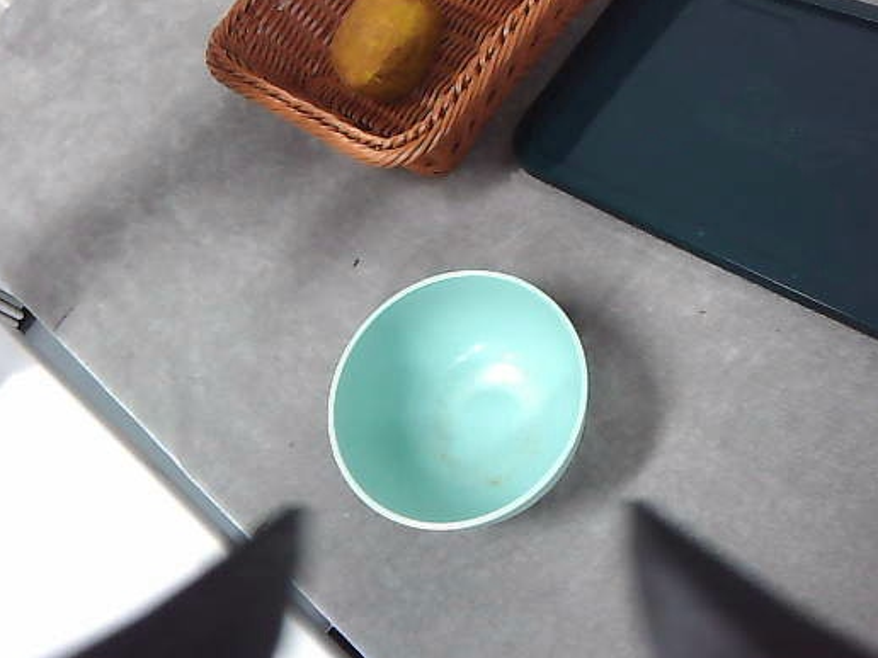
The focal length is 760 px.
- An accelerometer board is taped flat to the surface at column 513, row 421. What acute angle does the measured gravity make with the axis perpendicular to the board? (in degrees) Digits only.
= 4
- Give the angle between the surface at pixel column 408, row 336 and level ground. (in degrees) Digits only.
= 71
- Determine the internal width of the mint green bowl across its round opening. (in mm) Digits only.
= 111
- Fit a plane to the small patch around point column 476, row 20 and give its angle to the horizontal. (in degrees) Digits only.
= 2
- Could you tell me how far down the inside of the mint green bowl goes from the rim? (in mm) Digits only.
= 56
